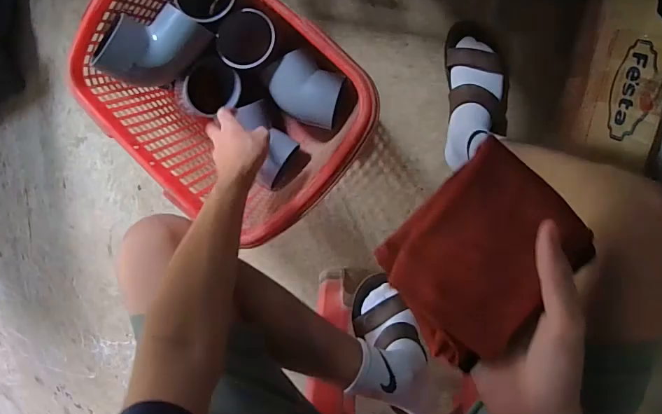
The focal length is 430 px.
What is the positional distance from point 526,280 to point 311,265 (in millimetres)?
655

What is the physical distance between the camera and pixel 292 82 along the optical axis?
2.180ft

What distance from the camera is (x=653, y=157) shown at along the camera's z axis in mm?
379

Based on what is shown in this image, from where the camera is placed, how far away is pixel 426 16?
690mm

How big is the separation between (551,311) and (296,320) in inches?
13.81

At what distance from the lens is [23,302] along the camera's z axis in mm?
1072

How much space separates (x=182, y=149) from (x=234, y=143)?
0.198 meters

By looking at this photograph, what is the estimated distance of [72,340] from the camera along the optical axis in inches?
42.55

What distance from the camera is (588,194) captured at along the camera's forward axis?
0.310 m

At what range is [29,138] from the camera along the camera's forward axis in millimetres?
896

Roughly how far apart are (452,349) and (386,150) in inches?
22.21

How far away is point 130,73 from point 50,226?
0.642 m

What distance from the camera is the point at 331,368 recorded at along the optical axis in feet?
1.729

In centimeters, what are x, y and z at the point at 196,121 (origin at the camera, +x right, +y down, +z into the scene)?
(-24.6, -15.8, 75.1)

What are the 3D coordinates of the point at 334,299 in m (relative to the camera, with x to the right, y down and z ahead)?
(0.007, 0.163, 0.750)

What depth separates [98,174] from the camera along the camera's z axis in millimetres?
873

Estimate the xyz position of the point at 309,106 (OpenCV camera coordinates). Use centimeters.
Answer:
(-3.4, -16.0, 67.0)
